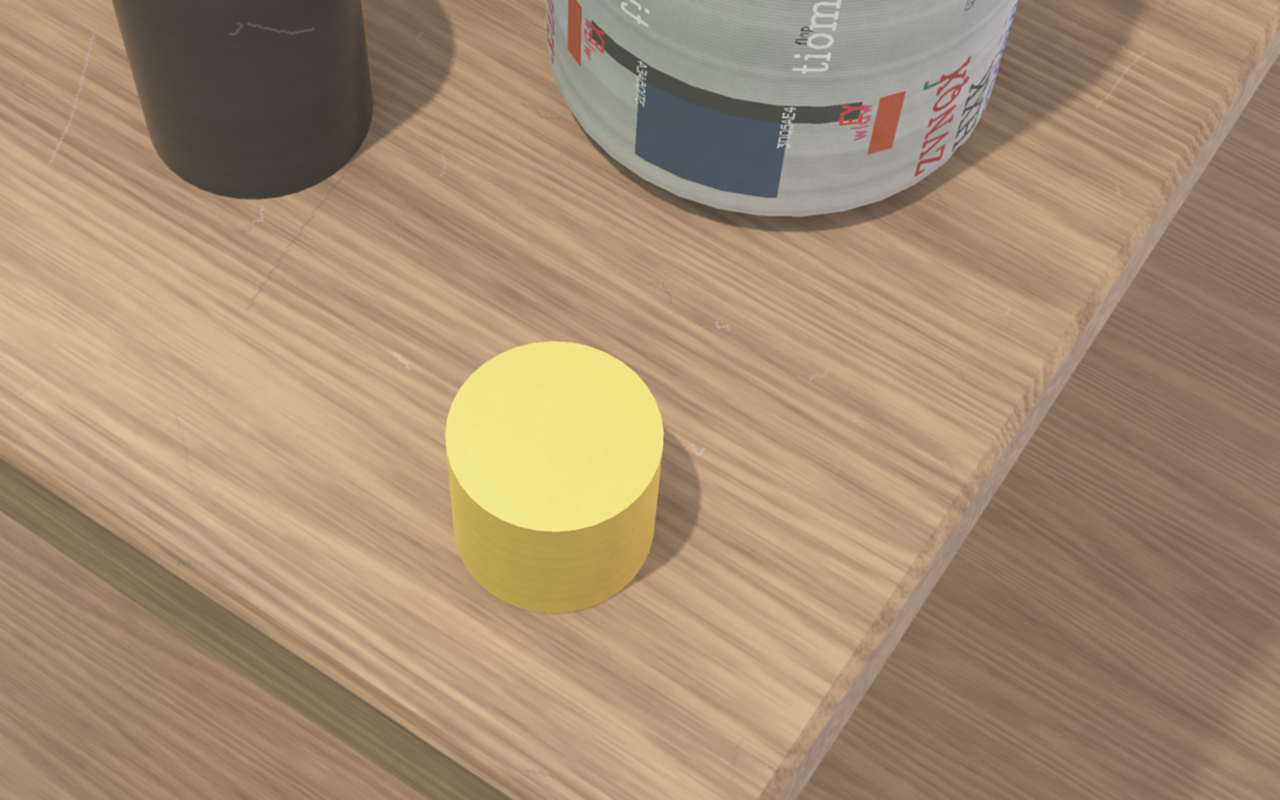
Operator: Compared to the cap at pixel 554,475, how much farther from the lens is pixel 79,705? [centimeters] No need to be exact.
Robot: 88 cm.
Operator: am i right that pixel 1255,741 is further from camera than pixel 615,479
Robot: Yes.
Operator: camera-to-pixel 329,796 minus camera-to-pixel 817,6? [centimeters] No need to be exact.
Robot: 85 cm.
Operator: Tell me how far into the scene pixel 744,9 sits, measured from the camera. [centimeters] No need to be exact.
Robot: 26 cm.
